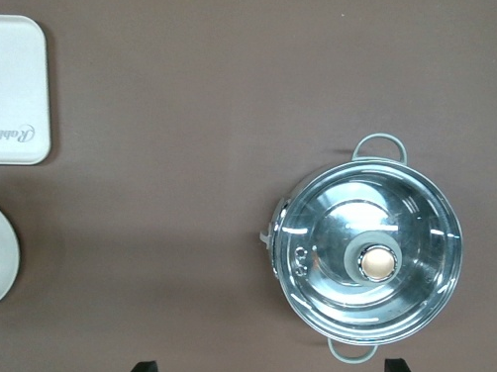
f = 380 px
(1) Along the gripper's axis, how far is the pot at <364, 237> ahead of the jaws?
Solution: Roughly 30.3 centimeters.
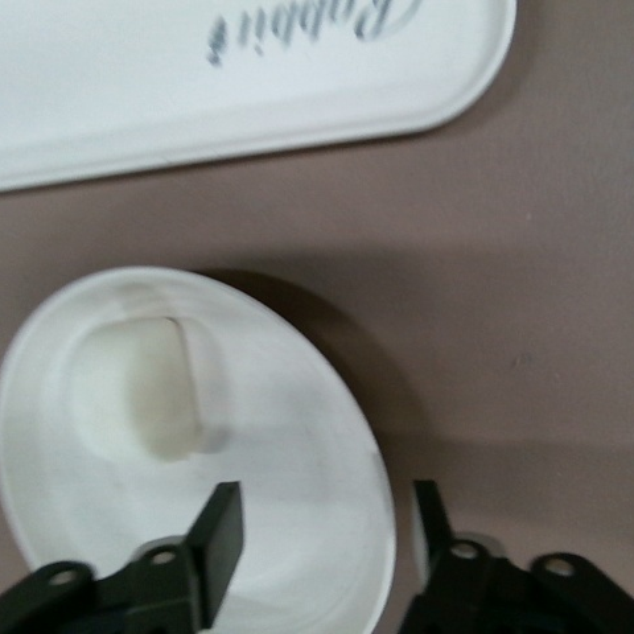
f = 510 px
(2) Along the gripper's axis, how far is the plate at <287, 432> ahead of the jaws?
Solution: Roughly 4.2 centimeters.
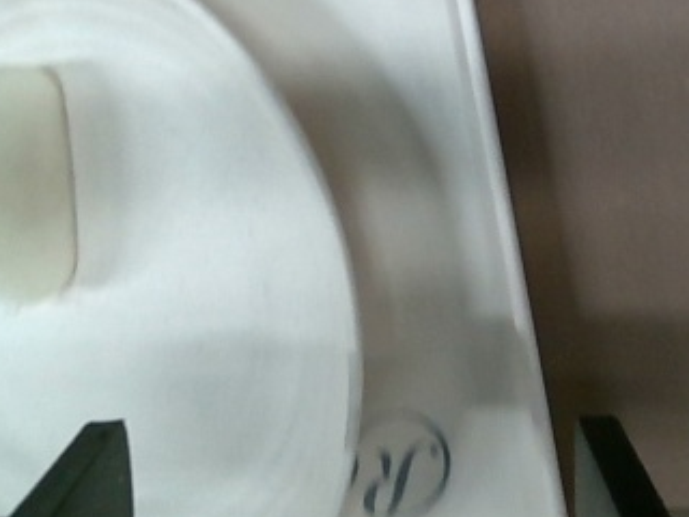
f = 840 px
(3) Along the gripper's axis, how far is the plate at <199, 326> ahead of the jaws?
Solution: Roughly 6.0 centimeters.
